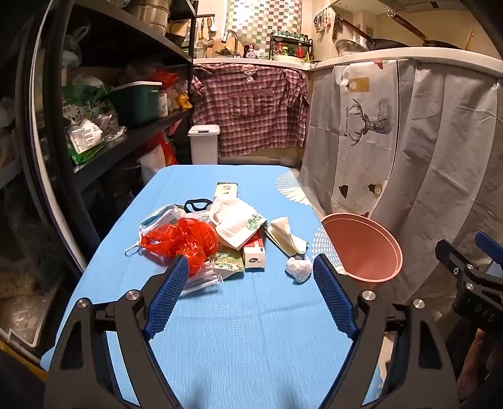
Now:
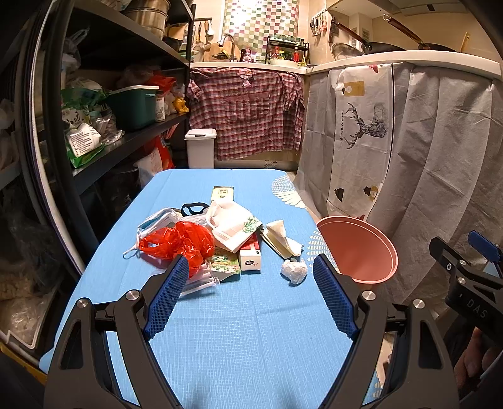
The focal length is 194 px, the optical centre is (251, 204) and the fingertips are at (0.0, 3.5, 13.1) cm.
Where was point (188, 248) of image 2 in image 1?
[191, 245]
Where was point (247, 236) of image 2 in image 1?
[251, 232]
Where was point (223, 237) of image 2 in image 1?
[226, 234]
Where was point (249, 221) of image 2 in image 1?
[253, 217]
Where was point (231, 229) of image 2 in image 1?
[235, 225]
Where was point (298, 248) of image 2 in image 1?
[303, 246]
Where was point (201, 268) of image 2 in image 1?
[204, 266]
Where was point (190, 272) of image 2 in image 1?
[190, 271]
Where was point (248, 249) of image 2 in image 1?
[252, 246]
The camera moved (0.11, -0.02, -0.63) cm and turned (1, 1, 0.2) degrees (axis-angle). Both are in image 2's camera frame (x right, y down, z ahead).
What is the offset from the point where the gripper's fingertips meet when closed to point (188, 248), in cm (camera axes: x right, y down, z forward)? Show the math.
In image 1: (191, 245)
Lens distortion: small
With the camera's turn undone = (191, 245) rotated by (-1, -1, -0.2) degrees = (187, 249)
Parallax in x = 187 - 188 = -1 px, too small to triangulate
Estimated depth ~ 25.8 cm
Right of the camera ~ -8.9 cm
Down from the camera ~ 6.2 cm
Offset = (right, down, depth) - fingertips = (-8.9, 6.2, 25.8) - (0.0, 3.5, 13.1) = (-8.9, 2.7, 12.7) cm
Between the fingers? no
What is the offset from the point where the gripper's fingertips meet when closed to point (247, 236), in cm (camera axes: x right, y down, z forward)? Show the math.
In image 1: (251, 232)
Lens distortion: small
With the camera's turn undone = (251, 232) rotated by (-1, -1, -0.2) degrees = (248, 235)
Parallax in x = 248 - 247 = 1 px, too small to triangulate
Estimated depth ~ 32.4 cm
Right of the camera = (x - centre x) * depth / focal length = (247 - 251) * 32.4 / 194 = -0.7 cm
Down from the camera = (y - centre y) * depth / focal length = (236 - 204) * 32.4 / 194 = 5.3 cm
Offset = (right, down, depth) - fingertips = (-0.7, 5.3, 32.4) - (0.0, 3.5, 13.1) = (-0.7, 1.8, 19.3) cm
Between the fingers? no
